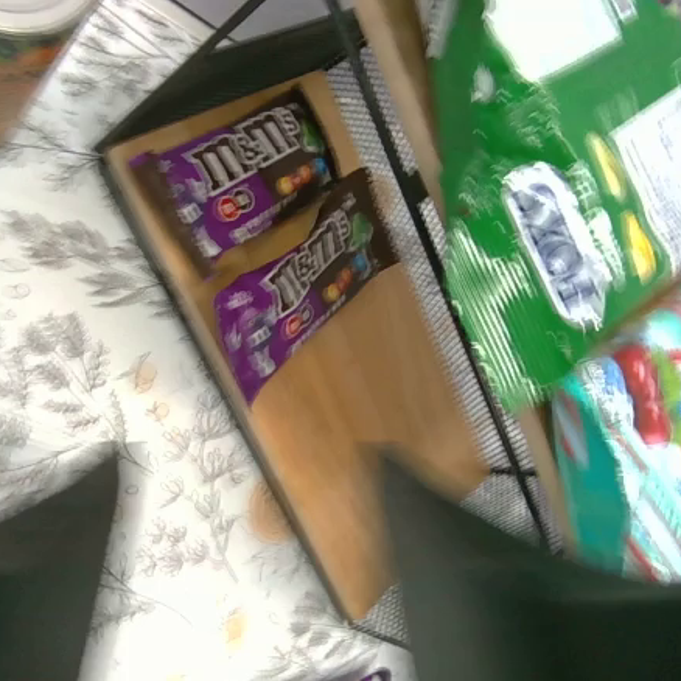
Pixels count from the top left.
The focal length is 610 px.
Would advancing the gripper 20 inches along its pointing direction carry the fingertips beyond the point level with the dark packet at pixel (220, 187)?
Yes
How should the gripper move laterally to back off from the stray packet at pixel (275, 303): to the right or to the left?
Left
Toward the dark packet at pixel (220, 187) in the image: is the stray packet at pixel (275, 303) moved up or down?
Up
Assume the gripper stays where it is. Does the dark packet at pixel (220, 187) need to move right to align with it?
Yes
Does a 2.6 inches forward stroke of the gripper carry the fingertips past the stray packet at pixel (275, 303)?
No
